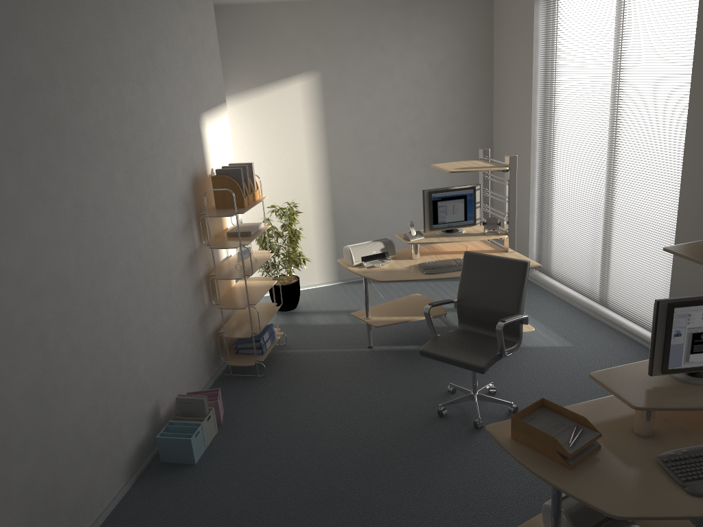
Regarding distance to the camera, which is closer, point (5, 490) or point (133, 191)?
point (5, 490)

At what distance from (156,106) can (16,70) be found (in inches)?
51.3

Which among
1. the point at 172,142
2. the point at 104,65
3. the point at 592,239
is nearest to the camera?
the point at 104,65

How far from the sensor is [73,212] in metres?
3.30

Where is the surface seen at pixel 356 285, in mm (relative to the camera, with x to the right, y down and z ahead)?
(58, 251, 6839)

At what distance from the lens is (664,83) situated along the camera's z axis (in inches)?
183

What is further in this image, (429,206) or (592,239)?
(592,239)

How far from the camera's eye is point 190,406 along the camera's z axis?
13.6 ft

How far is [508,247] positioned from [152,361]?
304 cm

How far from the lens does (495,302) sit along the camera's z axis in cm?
420

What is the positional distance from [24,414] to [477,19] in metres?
5.70

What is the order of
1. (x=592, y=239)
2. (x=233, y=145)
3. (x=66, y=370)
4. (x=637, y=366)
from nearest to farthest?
1. (x=637, y=366)
2. (x=66, y=370)
3. (x=592, y=239)
4. (x=233, y=145)

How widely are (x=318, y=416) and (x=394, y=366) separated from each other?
0.90m

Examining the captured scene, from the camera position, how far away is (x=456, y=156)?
691 cm

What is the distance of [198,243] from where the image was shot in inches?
188

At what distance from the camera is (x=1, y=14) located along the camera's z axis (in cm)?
281

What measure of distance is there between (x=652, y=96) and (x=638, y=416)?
2.92 meters

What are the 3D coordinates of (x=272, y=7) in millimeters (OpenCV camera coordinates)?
(-766, -2498, 5930)

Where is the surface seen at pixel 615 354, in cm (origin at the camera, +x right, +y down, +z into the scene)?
(214, 74, 492)

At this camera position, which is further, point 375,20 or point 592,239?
point 375,20

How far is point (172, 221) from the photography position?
4.37 metres

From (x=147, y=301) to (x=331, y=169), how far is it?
3.05 meters

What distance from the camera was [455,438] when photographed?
4008 mm
